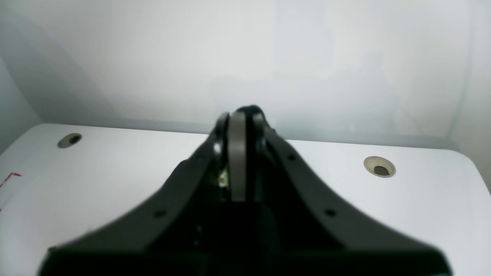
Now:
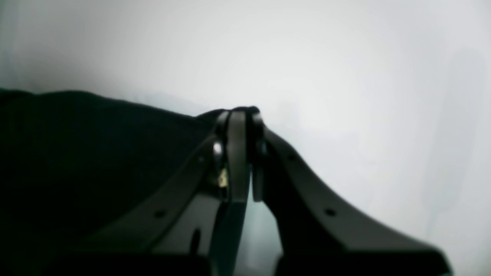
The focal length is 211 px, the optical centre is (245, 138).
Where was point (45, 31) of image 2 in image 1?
out of view
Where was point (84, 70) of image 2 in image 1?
out of view
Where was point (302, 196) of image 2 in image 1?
on the gripper
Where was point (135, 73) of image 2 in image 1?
out of view
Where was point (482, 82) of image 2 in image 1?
out of view
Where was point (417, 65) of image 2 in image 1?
out of view
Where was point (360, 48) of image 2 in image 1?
out of view
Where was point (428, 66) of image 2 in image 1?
out of view
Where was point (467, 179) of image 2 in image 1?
out of view
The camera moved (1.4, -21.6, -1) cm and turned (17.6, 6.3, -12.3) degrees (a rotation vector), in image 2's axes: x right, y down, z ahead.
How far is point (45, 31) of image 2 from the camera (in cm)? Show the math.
Same point in image 1: out of view, so can't triangulate
Estimated depth ≈ 44.0 cm
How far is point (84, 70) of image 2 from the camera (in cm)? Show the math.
Same point in image 1: out of view, so can't triangulate
Estimated depth ≈ 47.9 cm
